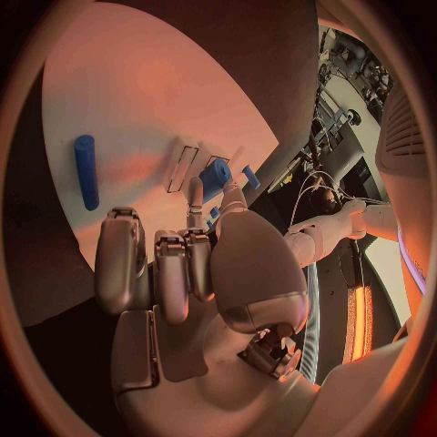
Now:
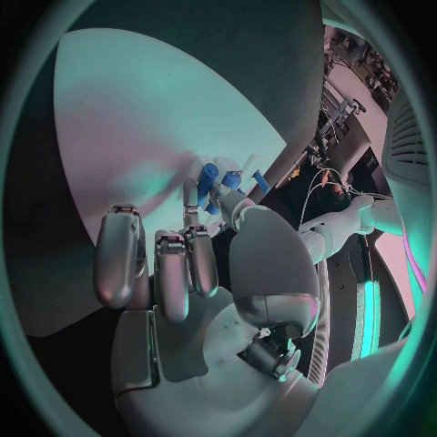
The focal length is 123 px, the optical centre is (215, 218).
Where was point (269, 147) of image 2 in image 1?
[261, 143]
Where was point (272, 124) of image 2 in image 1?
[264, 118]
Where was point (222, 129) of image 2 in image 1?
[210, 114]
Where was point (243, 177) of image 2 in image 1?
[233, 170]
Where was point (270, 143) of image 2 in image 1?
[262, 140]
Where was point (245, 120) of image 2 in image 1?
[235, 108]
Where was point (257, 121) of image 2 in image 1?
[248, 111]
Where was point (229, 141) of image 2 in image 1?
[218, 129]
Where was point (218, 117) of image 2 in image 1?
[206, 100]
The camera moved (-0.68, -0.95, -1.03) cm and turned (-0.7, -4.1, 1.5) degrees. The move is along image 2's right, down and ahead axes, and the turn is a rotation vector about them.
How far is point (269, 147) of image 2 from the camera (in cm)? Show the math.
Match in image 1: (261, 143)
Lens distortion: too large to triangulate
Depth by eye ~ 21.4 cm
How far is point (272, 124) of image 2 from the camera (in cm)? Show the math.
Match in image 1: (264, 118)
Lens distortion: too large to triangulate
Depth by eye ~ 16.2 cm
